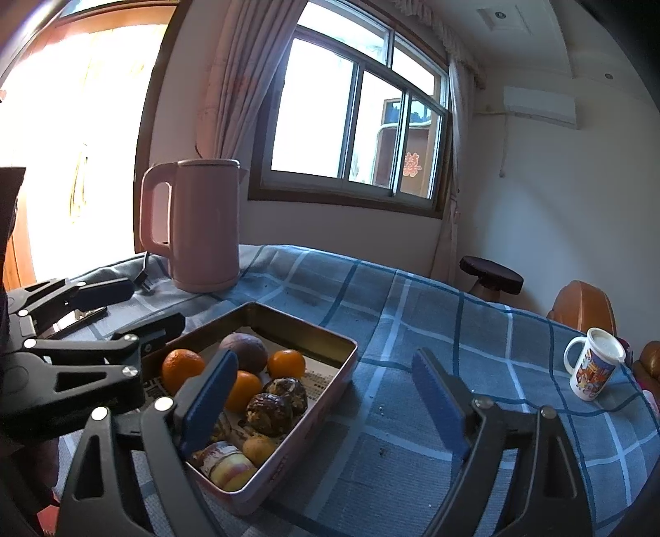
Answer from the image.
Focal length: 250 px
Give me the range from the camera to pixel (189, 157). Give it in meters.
approximately 0.874 m
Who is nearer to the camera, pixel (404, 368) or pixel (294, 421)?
pixel (294, 421)
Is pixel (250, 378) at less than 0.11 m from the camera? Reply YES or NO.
NO
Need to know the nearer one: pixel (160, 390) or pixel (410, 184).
pixel (160, 390)
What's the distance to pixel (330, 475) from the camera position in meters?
approximately 0.153 m
